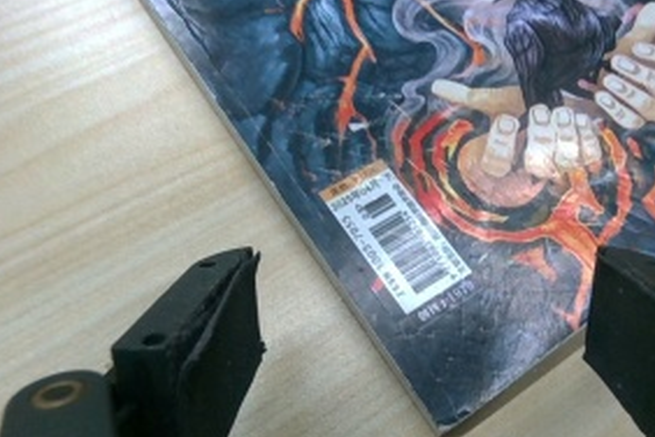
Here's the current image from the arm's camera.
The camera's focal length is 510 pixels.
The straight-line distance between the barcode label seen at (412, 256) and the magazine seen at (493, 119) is 2in.
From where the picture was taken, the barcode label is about 5in away.
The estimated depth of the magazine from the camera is 6in.
